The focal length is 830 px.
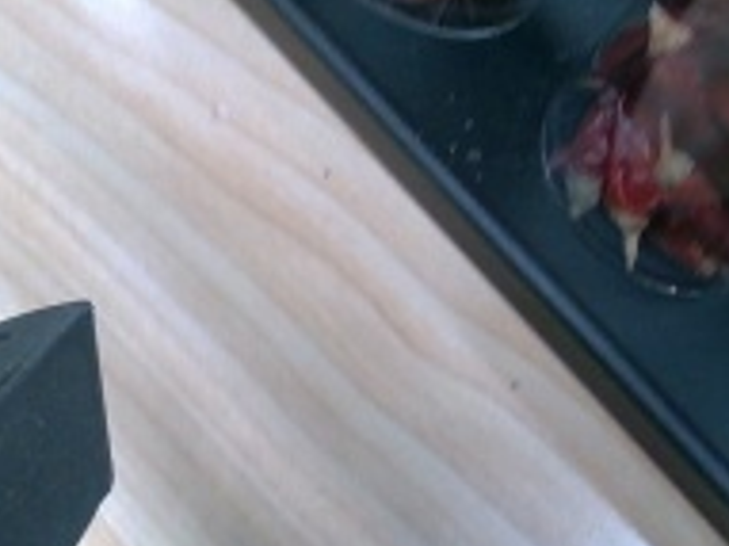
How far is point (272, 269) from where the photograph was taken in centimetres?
18.0

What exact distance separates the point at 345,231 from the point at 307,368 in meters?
0.034

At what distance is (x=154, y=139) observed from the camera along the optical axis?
0.611 feet

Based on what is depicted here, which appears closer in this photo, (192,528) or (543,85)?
(192,528)

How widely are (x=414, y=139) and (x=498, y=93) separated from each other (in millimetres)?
32

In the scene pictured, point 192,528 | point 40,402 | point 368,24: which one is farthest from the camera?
point 368,24

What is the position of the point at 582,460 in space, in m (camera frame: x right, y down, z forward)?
(0.048, 0.041, 0.179)

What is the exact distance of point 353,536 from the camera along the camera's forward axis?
160 millimetres

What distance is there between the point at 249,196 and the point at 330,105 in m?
0.033

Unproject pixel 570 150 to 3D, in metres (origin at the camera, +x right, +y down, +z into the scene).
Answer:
(0.047, -0.028, 0.187)

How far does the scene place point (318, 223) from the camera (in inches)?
7.38

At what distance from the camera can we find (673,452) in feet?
0.588

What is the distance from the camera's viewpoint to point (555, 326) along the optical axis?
0.182 metres

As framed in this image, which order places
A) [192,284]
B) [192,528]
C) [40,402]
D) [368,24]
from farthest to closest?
[368,24], [192,284], [192,528], [40,402]

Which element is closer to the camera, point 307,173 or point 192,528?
point 192,528

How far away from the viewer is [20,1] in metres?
0.192

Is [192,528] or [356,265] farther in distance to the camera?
[356,265]

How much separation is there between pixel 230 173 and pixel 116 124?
1.06 inches

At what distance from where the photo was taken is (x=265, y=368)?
170mm

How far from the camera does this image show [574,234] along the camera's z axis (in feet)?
0.614

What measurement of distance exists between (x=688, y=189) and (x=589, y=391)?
0.051 metres

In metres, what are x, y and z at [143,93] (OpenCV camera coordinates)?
(-0.050, -0.041, 0.190)

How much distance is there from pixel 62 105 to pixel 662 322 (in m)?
0.141
